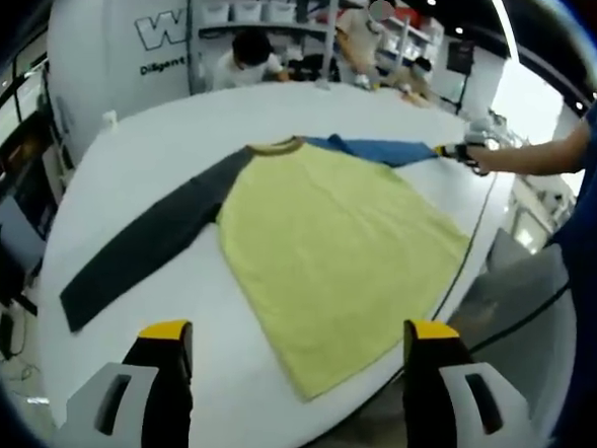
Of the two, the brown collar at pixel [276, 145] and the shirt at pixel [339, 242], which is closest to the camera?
the shirt
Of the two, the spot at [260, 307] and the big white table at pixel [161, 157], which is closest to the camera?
the spot at [260, 307]
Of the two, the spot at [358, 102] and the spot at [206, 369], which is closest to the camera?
the spot at [206, 369]
